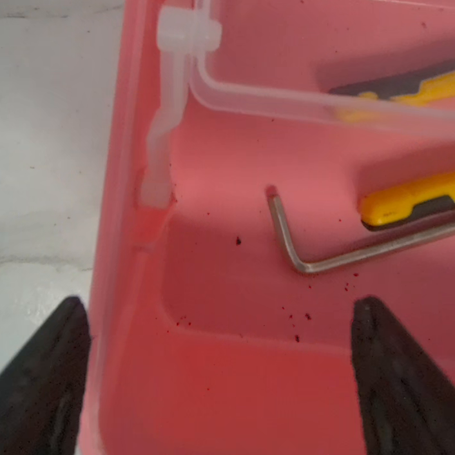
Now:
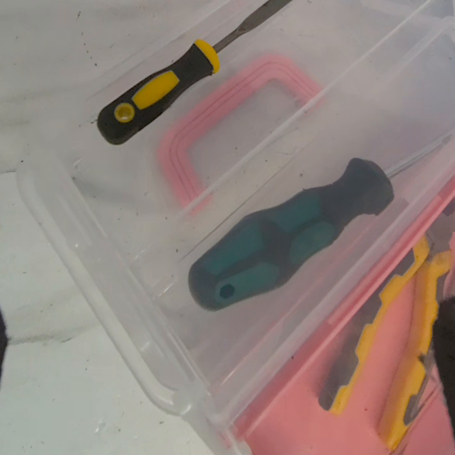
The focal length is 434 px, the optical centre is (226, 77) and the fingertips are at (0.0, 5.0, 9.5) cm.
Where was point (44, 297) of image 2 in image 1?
[60, 205]
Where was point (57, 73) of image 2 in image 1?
out of view
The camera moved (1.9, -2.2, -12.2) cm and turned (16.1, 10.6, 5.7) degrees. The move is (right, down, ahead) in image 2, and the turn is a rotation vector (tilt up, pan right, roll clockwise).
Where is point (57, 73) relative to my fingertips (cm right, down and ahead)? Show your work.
In image 1: out of view, so can't triangulate
Depth ≈ 31.1 cm
Right of the camera = (x - centre x) × depth / focal length = (57 - 226) × 31.1 / 434 = -12.1 cm
Down from the camera = (y - centre y) × depth / focal length = (73 - 77) × 31.1 / 434 = -0.3 cm
From the fingertips = (right, down, depth) - fingertips = (-12.1, -0.3, 31.1) - (0.0, 5.0, 9.5) = (-12.1, -5.3, 21.6) cm
Between the fingers? no
